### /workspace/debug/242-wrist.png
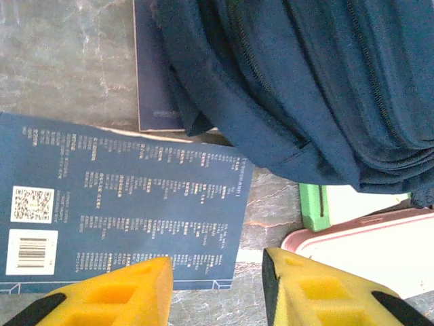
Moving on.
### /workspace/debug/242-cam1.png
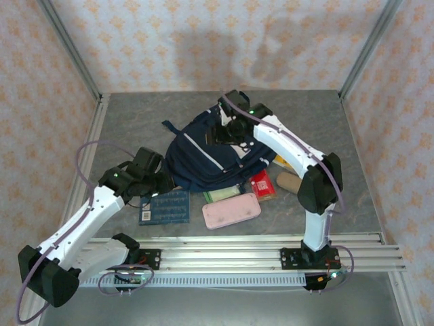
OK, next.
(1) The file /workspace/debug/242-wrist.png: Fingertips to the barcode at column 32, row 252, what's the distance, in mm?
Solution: The Euclidean distance from the gripper fingertips to the barcode at column 32, row 252 is 164 mm.
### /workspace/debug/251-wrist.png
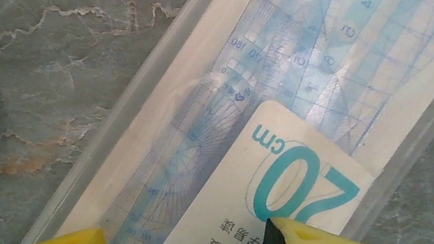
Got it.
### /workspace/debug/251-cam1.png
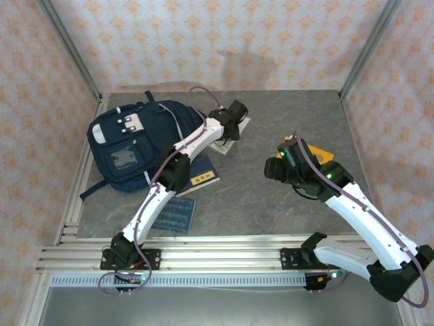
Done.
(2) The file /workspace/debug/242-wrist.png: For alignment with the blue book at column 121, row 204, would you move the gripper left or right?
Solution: With respect to the fingers, the blue book at column 121, row 204 is located on the left.
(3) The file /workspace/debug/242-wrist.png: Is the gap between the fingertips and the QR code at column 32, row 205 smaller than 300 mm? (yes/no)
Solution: yes
